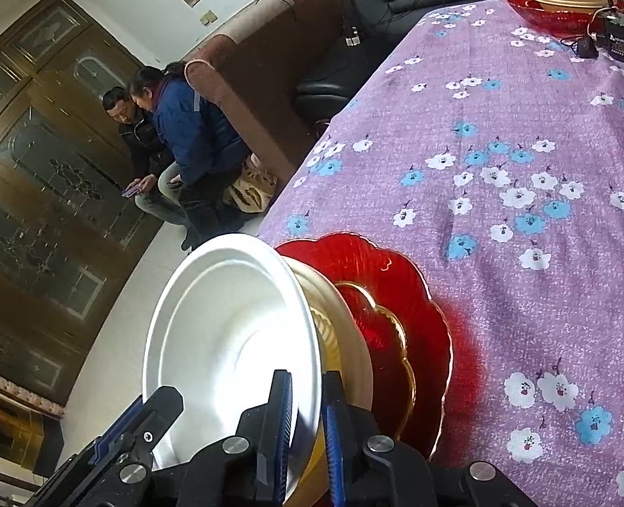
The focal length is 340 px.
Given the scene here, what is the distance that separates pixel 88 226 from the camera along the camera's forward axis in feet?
8.03

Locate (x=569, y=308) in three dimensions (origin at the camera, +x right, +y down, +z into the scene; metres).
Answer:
(0.150, 0.027, 0.152)

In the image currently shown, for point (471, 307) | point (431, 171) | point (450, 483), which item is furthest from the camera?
point (431, 171)

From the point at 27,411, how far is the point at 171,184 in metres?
2.39

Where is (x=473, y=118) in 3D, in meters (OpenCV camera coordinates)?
(0.158, -0.138, 0.288)

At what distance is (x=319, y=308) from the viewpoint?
5.53 inches

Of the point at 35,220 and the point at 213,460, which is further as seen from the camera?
the point at 35,220

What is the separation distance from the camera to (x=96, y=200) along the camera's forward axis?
2.49m

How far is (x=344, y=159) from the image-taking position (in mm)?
346

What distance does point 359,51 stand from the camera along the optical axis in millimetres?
1256

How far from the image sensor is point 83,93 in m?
2.25

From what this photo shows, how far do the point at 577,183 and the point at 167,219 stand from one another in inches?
89.14

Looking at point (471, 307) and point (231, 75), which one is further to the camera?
point (231, 75)

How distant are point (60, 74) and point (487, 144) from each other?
331.4 cm

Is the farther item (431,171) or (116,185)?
(116,185)

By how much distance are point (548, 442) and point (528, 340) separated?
59 millimetres

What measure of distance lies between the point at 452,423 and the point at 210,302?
150mm

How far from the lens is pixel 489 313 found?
0.579ft

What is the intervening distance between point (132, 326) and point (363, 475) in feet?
8.24

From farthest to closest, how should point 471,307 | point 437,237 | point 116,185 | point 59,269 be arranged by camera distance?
point 116,185 → point 59,269 → point 437,237 → point 471,307

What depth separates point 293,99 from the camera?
1.34m

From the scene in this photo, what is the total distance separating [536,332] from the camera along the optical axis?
156 millimetres

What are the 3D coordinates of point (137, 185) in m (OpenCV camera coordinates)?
(-1.028, -0.432, 1.792)
